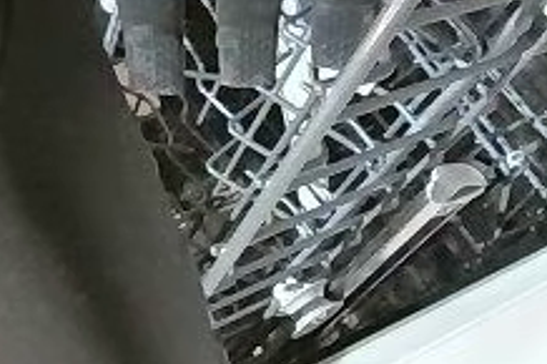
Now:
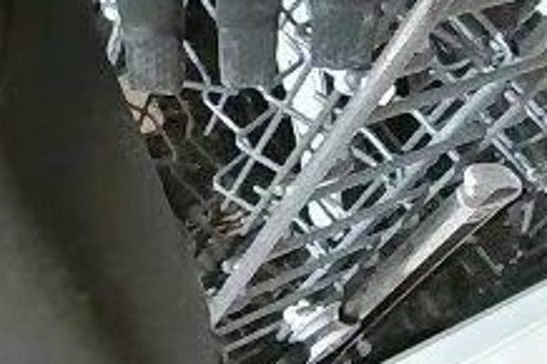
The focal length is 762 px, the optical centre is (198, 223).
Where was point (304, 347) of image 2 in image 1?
[291, 322]
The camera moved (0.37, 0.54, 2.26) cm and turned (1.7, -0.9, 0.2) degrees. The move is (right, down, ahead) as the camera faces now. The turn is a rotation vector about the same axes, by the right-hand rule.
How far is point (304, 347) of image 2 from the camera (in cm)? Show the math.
Match in image 1: (291, 322)
Lens distortion: small
With the camera's turn undone = (291, 322) rotated by (-1.7, 0.9, -0.2) degrees = (304, 345)
Disparity in y = 345 - 347 = -2 px, too small to triangulate
Estimated depth: about 39.2 cm
